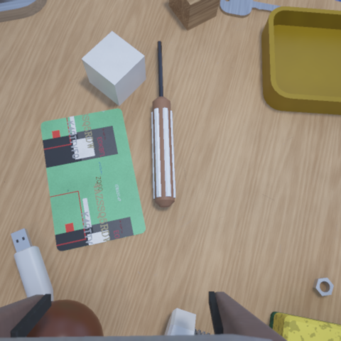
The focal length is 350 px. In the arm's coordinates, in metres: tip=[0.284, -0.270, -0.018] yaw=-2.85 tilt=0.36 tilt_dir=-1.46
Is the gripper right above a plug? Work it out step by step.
Plug: at (30, 266)
Spot straight below the gripper: (139, 290)
Offset right in the picture: about -0.059 m
Offset up in the picture: about 0.016 m
Picture right, in the arm's axes = (cos(yaw), sin(yaw)) = (cos(-2.85), sin(-2.85)) = (-0.958, -0.287)
Picture up, in the arm's axes = (-sin(yaw), cos(yaw)) = (0.287, -0.958)
Move = offset right * picture right + offset up * picture up = -0.059 * (-0.958, -0.287) + 0.016 * (0.287, -0.958) = (0.061, 0.002) m
Target = tip + move = (0.284, -0.270) + (0.061, 0.002) = (0.345, -0.268) m
Length of the move = sqrt(0.061^2 + 0.002^2) = 0.061 m
Lined up (within 0.02 m)? 0.061 >= 0.02, so no
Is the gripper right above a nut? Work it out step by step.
Nut: at (327, 284)
Spot straight below the gripper: (139, 290)
Offset right in the picture: about 0.113 m
Offset up in the picture: about 0.002 m
Picture right, in the arm's axes = (cos(yaw), sin(yaw)) = (cos(-2.85), sin(-2.85)) = (-0.958, -0.287)
Picture up, in the arm's axes = (-sin(yaw), cos(yaw)) = (0.287, -0.958)
Move = offset right * picture right + offset up * picture up = 0.113 * (-0.958, -0.287) + 0.002 * (0.287, -0.958) = (-0.108, -0.034) m
Target = tip + move = (0.284, -0.270) + (-0.108, -0.034) = (0.176, -0.304) m
Length of the move = sqrt((-0.108)^2 + (-0.034)^2) = 0.113 m
Lined up (within 0.02 m)? 0.113 >= 0.02, so no
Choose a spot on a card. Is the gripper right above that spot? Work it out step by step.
Card: at (91, 179)
Spot straight below the gripper: (139, 290)
Offset right in the picture: about -0.031 m
Offset up in the picture: about 0.068 m
Picture right, in the arm's axes = (cos(yaw), sin(yaw)) = (cos(-2.85), sin(-2.85)) = (-0.958, -0.287)
Picture up, in the arm's axes = (-sin(yaw), cos(yaw)) = (0.287, -0.958)
Move = offset right * picture right + offset up * picture up = -0.031 * (-0.958, -0.287) + 0.068 * (0.287, -0.958) = (0.049, -0.056) m
Target = tip + move = (0.284, -0.270) + (0.049, -0.056) = (0.333, -0.326) m
Length of the move = sqrt(0.049^2 + (-0.056)^2) = 0.074 m
Lined up (within 0.02 m)? 0.074 >= 0.02, so no
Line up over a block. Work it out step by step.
Block: at (115, 67)
Spot straight below the gripper: (139, 290)
Offset right in the picture: about -0.015 m
Offset up in the picture: about 0.132 m
Picture right, in the arm's axes = (cos(yaw), sin(yaw)) = (cos(-2.85), sin(-2.85)) = (-0.958, -0.287)
Picture up, in the arm's axes = (-sin(yaw), cos(yaw)) = (0.287, -0.958)
Move = offset right * picture right + offset up * picture up = -0.015 * (-0.958, -0.287) + 0.132 * (0.287, -0.958) = (0.052, -0.122) m
Target = tip + move = (0.284, -0.270) + (0.052, -0.122) = (0.336, -0.392) m
Length of the move = sqrt(0.052^2 + (-0.122)^2) = 0.133 m
Already lined up (within 0.02 m)? 0.133 >= 0.02, so no
